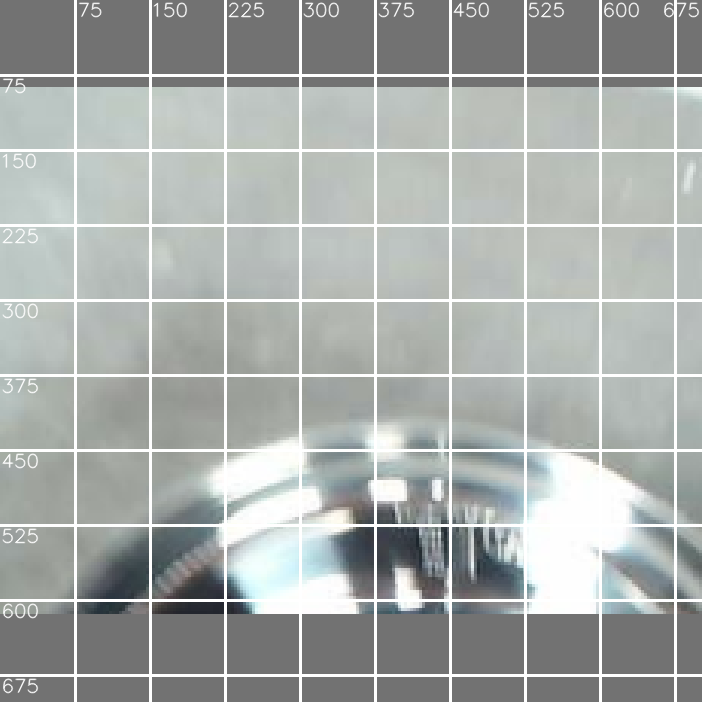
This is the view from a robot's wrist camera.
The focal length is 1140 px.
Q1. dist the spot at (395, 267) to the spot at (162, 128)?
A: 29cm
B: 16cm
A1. B

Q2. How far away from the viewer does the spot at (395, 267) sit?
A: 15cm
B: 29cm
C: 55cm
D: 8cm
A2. C

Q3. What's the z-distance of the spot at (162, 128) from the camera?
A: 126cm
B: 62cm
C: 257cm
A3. B

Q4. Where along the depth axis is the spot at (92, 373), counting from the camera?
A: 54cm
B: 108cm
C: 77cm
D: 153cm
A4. A

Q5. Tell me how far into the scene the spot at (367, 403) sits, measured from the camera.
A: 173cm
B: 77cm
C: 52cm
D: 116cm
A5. C

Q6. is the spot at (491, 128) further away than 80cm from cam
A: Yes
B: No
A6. B

